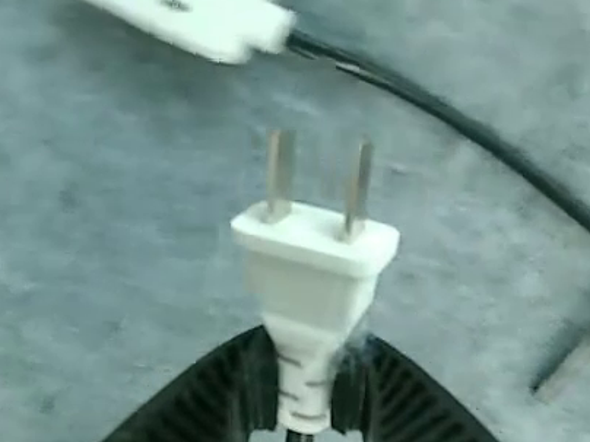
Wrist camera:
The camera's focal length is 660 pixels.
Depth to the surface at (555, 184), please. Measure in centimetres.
Approximately 17.7 cm.
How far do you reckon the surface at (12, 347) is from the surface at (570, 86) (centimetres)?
Roughly 17.1 cm in a straight line.
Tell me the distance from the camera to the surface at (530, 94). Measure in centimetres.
Approximately 17.8 cm.
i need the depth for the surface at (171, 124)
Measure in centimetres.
It's roughly 18.6 cm from the lens.
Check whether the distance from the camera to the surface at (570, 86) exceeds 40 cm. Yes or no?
no
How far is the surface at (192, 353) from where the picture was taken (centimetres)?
About 18.9 cm from the camera.
